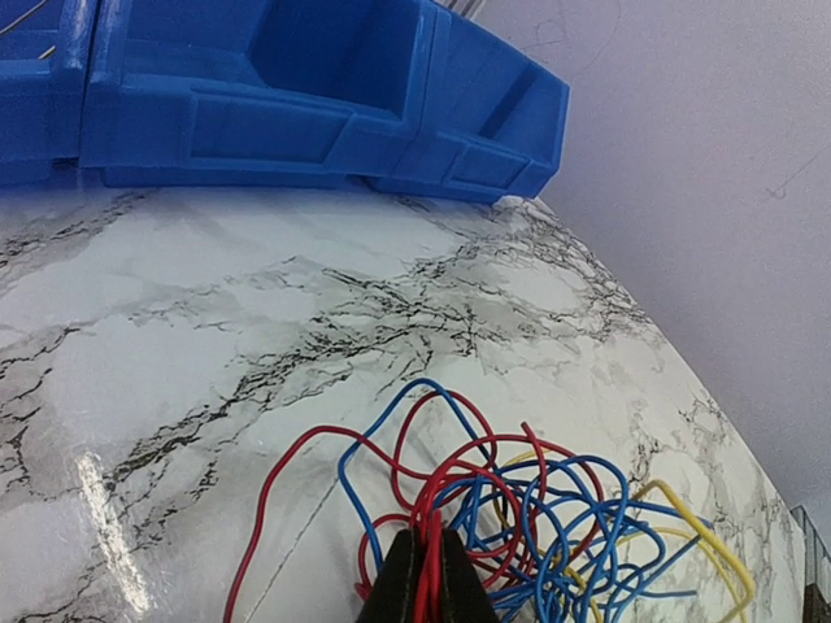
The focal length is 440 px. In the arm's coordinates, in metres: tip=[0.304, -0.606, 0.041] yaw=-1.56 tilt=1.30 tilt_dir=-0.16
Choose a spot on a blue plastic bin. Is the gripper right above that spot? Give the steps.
Blue plastic bin: pixel (217, 91)
Where the gripper would land: (375, 572)
Error right in the image ≈ -0.103 m
Error up in the image ≈ 0.124 m
Image right, in the arm's axes = (cos(yaw), sin(yaw)) = (cos(-1.56), sin(-1.56)) = (0.011, -1.000)
Image up, in the arm's axes = (-sin(yaw), cos(yaw)) = (1.000, 0.011)
Move = error right * image right + error up * image up = -0.103 * (0.011, -1.000) + 0.124 * (1.000, 0.011) = (0.123, 0.104) m
New position = tip + move = (0.304, -0.606) + (0.123, 0.104) = (0.427, -0.502) m
Length of the move = sqrt(0.123^2 + 0.104^2) = 0.161 m
Lined up (within 0.02 m)? 0.161 >= 0.02, so no
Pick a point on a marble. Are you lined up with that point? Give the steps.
Marble: pixel (186, 327)
Where the gripper would land: (375, 572)
Error right in the image ≈ -0.075 m
Error up in the image ≈ 0.063 m
Image right, in the arm's axes = (cos(yaw), sin(yaw)) = (cos(-1.56), sin(-1.56)) = (0.011, -1.000)
Image up, in the arm's axes = (-sin(yaw), cos(yaw)) = (1.000, 0.011)
Move = error right * image right + error up * image up = -0.075 * (0.011, -1.000) + 0.063 * (1.000, 0.011) = (0.062, 0.076) m
New position = tip + move = (0.304, -0.606) + (0.062, 0.076) = (0.366, -0.530) m
Length of the move = sqrt(0.062^2 + 0.076^2) = 0.098 m
Lined up (within 0.02 m)? 0.098 >= 0.02, so no
